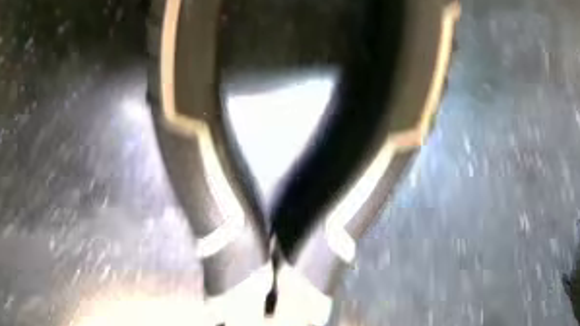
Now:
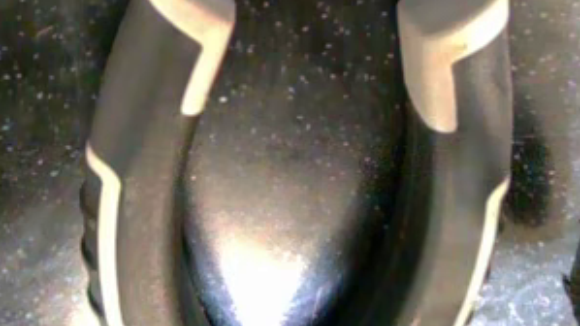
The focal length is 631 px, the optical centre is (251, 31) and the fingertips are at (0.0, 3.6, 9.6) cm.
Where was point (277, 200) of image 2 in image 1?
[287, 40]
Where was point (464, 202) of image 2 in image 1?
[428, 17]
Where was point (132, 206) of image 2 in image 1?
[191, 11]
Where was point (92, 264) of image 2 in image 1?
[154, 63]
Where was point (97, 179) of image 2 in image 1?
out of view
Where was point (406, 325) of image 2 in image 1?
[386, 118]
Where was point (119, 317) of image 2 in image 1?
[173, 105]
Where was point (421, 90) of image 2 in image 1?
out of view
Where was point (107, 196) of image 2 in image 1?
[171, 3]
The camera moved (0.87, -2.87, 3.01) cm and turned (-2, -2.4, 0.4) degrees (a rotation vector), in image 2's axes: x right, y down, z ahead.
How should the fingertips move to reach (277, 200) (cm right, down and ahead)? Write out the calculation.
Same point in image 1: (287, 40)
Lens distortion: small
Without the rotation = (287, 40) rotated by (2, 2.4, -0.4) degrees = (314, 18)
Shift in y = 18 − 200 = -182 px
Pixels from centre = 18 − 31 = -13 px
Depth = (focal length × move down − pixels from centre × move ahead) / shift = (631 × (-2.87) − (-13) × 3.01) / (-182) = (-1810.97 − (-39.13)) / (-182) = -1771.84 / (-182) = 9.7 cm
Right of the camera = (x − centre x) × depth / focal length = (277 − 251) × 9.7 / 631 = 0.4 cm
Down from the camera = (y − centre y) × depth / focal length = (200 − 31) × 9.7 / 631 = 2.6 cm
From the fingertips = (right, down, depth) − fingertips = (0.4, 2.6, 9.7) − (0.0, 3.6, 9.6) = (0.4, -1.0, 0.1) cm
Between the fingers? maybe
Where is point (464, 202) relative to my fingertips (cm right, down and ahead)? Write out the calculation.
Same point in image 1: (428, 17)
Lens distortion: small
Without the rotation = (428, 17) rotated by (2, 2.4, -0.4) degrees = (457, -7)
Shift in y = -7 − 202 = -209 px
Pixels from centre = -7 − 31 = -38 px
Depth = (focal length × move down − pixels from centre × move ahead) / shift = (631 × (-2.87) − (-38) × 3.01) / (-209) = (-1810.97 − (-114.38)) / (-209) = -1696.59 / (-209) = 8.1 cm
Right of the camera = (x − centre x) × depth / focal length = (464 − 251) × 8.1 / 631 = 2.7 cm
Down from the camera = (y − centre y) × depth / focal length = (202 − 31) × 8.1 / 631 = 2.2 cm
From the fingertips = (right, down, depth) − fingertips = (2.7, 2.2, 8.1) − (0.0, 3.6, 9.6) = (2.7, -1.4, -1.5) cm
Between the fingers? no
